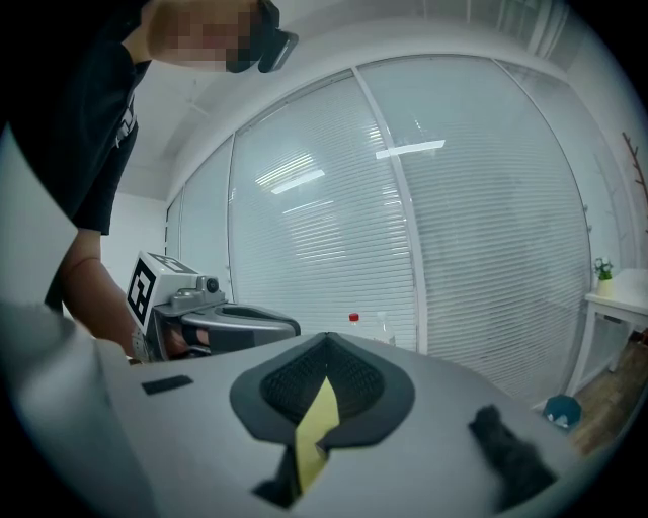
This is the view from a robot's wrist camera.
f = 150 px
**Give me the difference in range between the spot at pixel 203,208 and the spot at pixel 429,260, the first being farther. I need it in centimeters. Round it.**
66 cm

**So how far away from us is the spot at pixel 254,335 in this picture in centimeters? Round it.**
12 cm

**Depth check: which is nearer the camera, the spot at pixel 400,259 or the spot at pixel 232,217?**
the spot at pixel 400,259

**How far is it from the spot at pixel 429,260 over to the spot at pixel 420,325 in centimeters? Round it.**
26 cm

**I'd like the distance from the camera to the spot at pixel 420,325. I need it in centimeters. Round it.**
53 cm

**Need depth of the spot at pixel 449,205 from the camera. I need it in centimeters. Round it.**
50 cm

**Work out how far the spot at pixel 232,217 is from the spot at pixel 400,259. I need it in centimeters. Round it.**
112 cm

